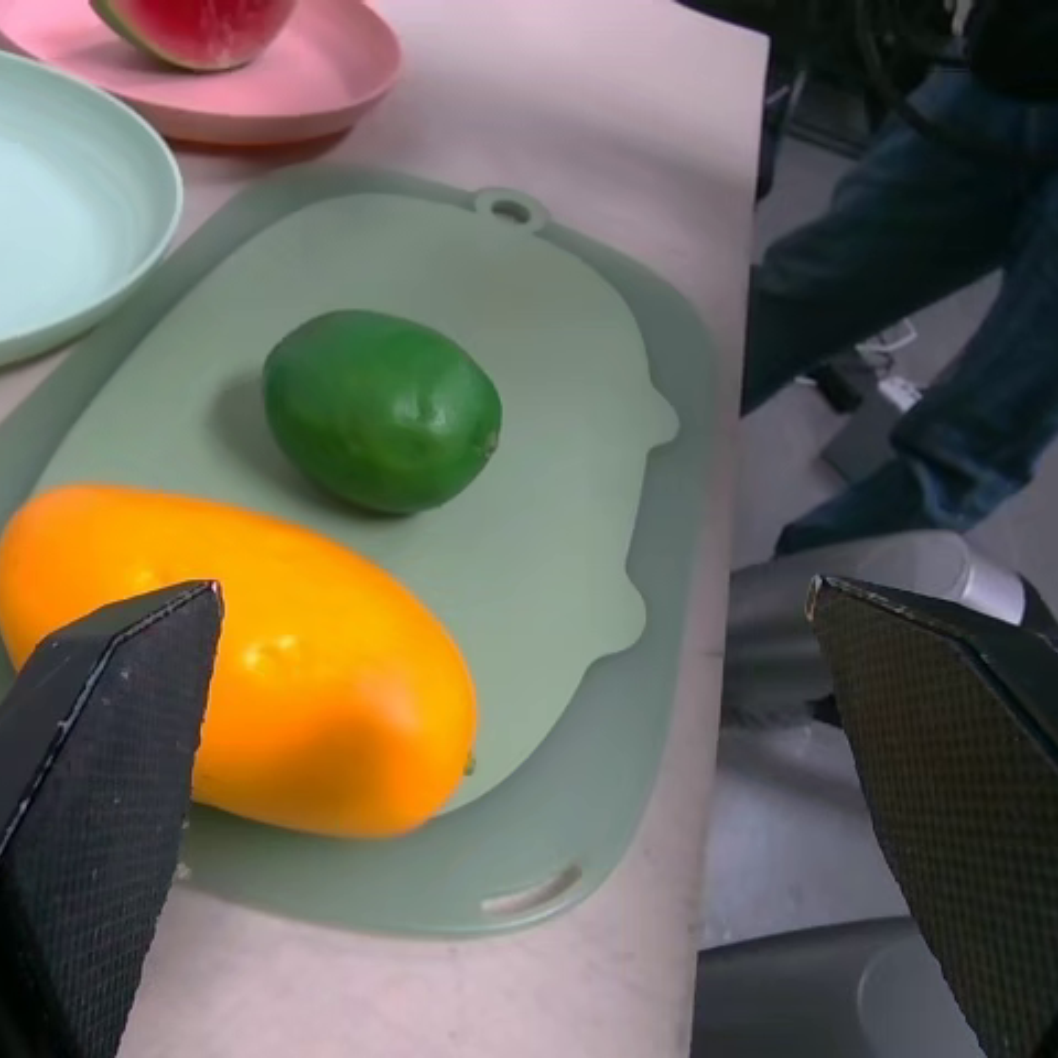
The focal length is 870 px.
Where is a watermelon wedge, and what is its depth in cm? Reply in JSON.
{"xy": [192, 34], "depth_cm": 34.5}
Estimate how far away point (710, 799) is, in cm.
19.5
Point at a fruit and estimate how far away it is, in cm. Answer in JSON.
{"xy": [380, 406], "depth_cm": 19.2}
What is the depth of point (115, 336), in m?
0.249
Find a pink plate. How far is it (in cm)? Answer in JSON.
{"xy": [325, 71], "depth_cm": 38.2}
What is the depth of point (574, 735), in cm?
19.5
